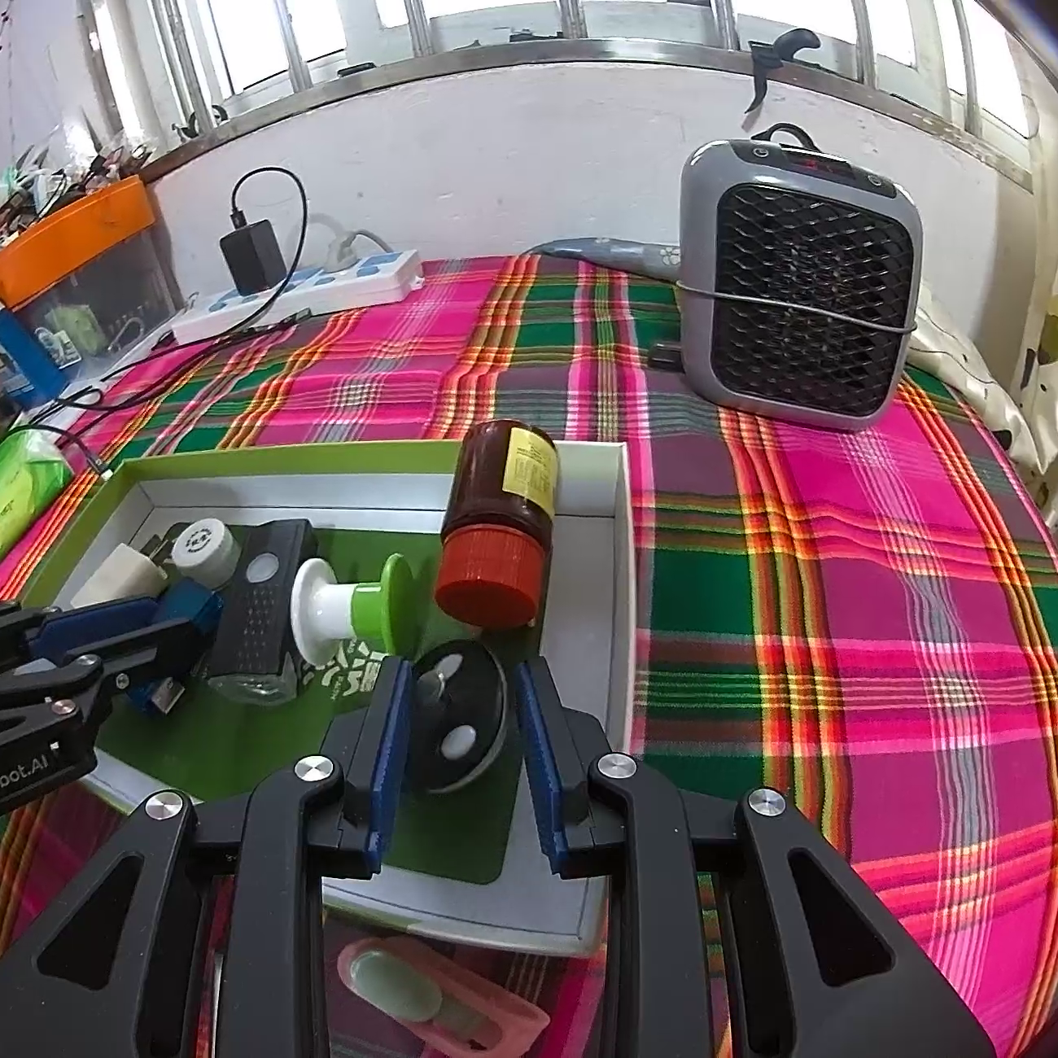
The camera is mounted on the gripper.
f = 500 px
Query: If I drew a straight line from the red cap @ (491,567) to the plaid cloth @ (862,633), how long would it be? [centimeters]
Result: 13.3cm
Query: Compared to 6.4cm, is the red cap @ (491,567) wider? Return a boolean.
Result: false
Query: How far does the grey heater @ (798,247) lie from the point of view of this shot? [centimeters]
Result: 13.8cm
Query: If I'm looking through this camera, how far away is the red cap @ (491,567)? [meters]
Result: 0.120m
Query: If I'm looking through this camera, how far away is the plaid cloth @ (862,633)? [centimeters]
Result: 12.9cm
